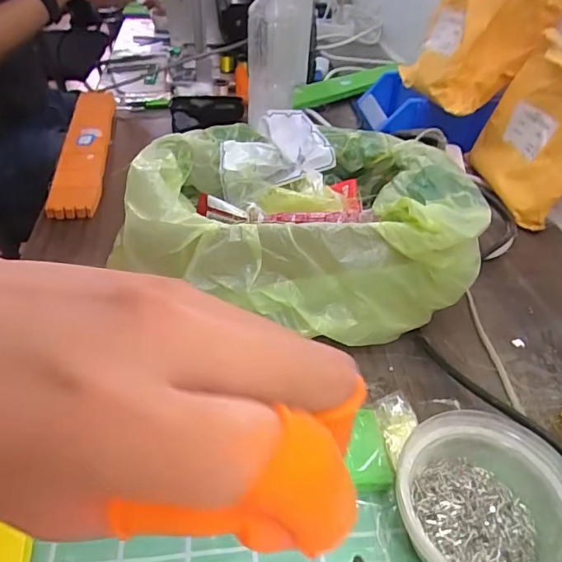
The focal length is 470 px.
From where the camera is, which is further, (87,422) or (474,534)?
(474,534)

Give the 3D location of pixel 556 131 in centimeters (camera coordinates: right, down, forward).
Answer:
(29.3, -15.9, 50.4)

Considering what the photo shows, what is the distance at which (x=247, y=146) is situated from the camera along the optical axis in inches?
16.75

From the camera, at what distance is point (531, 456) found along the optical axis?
0.896 ft

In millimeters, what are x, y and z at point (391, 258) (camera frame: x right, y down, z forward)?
(82, -17, 350)

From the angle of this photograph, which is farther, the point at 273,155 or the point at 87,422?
the point at 273,155

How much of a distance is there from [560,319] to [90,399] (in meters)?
0.446

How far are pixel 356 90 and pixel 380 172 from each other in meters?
0.400

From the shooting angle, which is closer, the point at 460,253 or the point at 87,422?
the point at 87,422

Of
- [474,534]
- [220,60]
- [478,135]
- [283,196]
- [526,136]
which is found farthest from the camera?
[220,60]

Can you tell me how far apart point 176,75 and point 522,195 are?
56.1cm

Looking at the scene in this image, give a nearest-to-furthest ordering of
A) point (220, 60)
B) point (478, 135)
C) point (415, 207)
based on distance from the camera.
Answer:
point (415, 207), point (478, 135), point (220, 60)

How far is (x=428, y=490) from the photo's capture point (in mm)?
281

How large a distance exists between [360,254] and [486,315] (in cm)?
16.6

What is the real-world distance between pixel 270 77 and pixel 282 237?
35.2 centimetres

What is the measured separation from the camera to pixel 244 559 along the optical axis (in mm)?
268

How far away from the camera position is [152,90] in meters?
0.805

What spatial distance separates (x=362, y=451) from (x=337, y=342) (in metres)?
0.086

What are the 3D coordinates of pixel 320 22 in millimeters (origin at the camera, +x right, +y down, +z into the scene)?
(86, -557, 1021)

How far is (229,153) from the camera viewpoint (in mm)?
419

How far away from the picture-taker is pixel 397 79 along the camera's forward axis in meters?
0.684

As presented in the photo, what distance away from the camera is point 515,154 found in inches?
22.04

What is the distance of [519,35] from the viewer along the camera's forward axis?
53.8cm
